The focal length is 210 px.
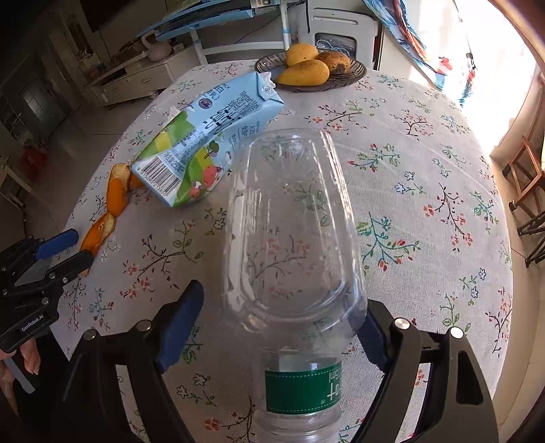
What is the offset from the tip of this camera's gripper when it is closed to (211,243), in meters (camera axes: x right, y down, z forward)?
(-0.042, -0.027, 0.009)

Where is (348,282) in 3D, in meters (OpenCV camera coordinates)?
(0.030, 0.021, 0.078)

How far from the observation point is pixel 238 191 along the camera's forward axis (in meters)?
0.101

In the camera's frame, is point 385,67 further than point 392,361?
Yes

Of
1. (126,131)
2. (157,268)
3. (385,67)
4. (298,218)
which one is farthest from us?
(385,67)

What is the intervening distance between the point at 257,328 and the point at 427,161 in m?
0.189

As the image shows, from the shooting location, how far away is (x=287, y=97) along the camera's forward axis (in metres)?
0.202

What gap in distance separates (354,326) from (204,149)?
134 millimetres

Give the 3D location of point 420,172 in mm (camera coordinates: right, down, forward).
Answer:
(124, -47, 139)

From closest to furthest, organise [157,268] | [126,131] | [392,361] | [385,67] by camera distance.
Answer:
[392,361]
[157,268]
[126,131]
[385,67]

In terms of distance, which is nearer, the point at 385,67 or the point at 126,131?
the point at 126,131

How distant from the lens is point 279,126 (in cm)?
18.0

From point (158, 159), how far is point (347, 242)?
0.121m

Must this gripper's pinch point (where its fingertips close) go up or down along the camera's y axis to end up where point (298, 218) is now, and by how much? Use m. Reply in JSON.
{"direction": "up", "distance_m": 0.041}

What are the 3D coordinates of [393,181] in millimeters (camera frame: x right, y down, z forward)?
(94, -37, 139)

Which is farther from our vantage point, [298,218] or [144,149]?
[144,149]

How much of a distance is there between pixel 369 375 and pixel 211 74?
1.332 feet

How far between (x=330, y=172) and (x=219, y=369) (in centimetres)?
12.7

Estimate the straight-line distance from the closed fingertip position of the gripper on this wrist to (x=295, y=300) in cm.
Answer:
5.5

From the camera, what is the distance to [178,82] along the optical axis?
26.6 centimetres

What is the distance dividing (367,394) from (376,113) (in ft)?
0.788

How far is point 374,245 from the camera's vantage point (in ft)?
0.398

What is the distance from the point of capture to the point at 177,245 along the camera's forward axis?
0.461 feet

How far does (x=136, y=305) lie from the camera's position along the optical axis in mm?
123

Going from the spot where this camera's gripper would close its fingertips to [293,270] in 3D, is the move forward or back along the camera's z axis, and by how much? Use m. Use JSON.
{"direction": "back", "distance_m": 0.048}

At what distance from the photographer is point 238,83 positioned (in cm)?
13.2

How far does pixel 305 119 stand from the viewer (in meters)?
0.181
